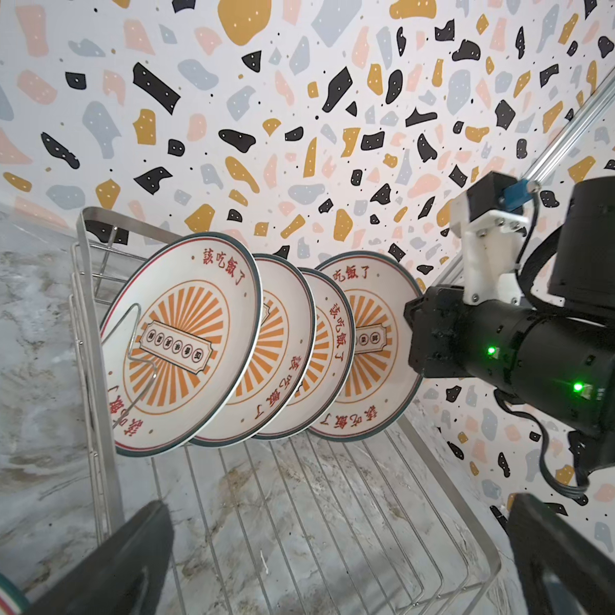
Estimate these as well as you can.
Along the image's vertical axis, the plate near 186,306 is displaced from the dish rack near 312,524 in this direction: up.
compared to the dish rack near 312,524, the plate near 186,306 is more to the left in this shot.
